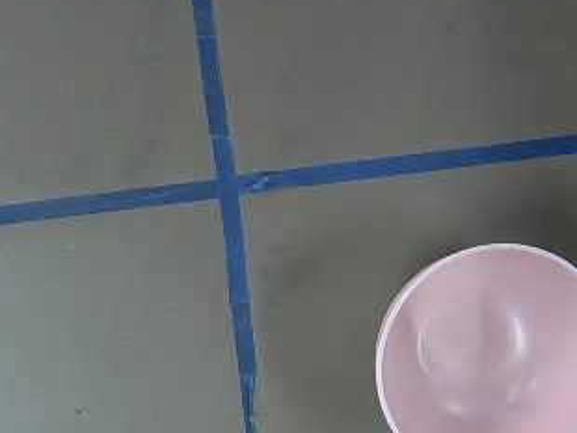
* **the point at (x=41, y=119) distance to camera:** 17.3in
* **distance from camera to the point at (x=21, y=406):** 17.5in
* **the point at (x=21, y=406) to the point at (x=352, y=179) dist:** 8.3in
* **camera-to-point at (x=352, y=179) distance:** 18.1in
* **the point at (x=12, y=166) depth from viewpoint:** 17.2in
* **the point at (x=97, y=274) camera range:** 17.5in
